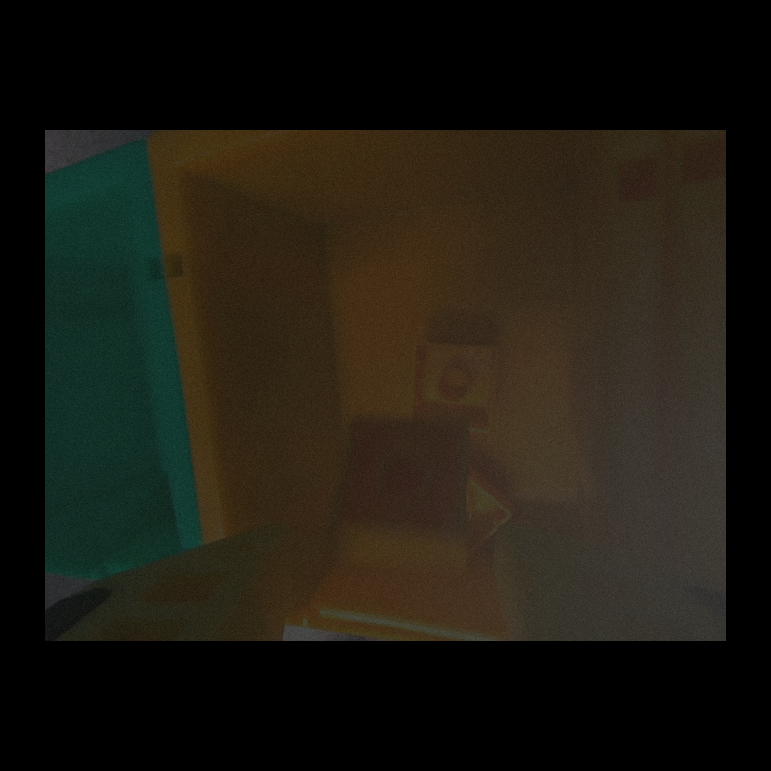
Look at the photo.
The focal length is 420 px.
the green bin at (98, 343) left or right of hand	left
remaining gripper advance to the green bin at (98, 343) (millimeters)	127
